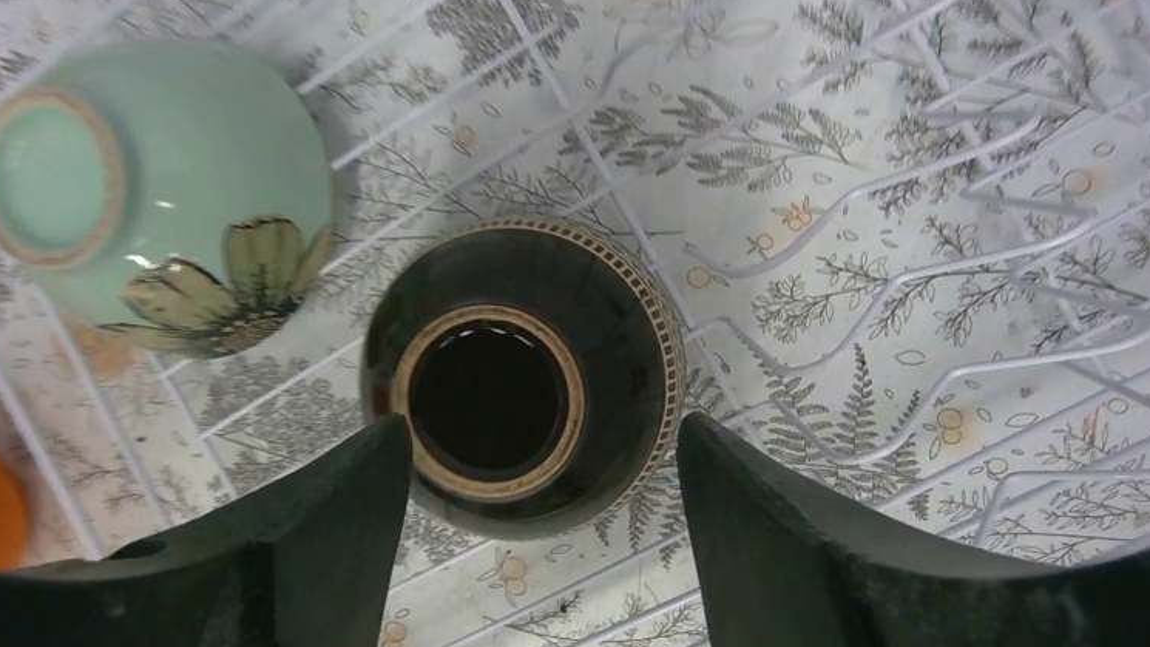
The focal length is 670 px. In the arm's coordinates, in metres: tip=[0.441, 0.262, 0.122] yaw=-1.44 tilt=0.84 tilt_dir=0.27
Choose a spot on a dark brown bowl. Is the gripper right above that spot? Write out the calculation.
Dark brown bowl: pixel (503, 385)
Spot straight below the gripper: (561, 409)
Offset right in the image ≈ -0.015 m
Offset up in the image ≈ 0.006 m
Image right, in the arm's axes = (cos(yaw), sin(yaw)) = (cos(-1.44), sin(-1.44)) = (0.130, -0.991)
Image up, in the arm's axes = (-sin(yaw), cos(yaw)) = (0.991, 0.130)
Move = offset right × image right + offset up × image up = -0.015 × (0.130, -0.991) + 0.006 × (0.991, 0.130) = (0.004, 0.016) m
Target = tip + move = (0.441, 0.262) + (0.004, 0.016) = (0.445, 0.278) m
Length of the move = √(0.004² + 0.016²) = 0.016 m
Lined up (within 0.02 m)? 0.016 < 0.02, so yes
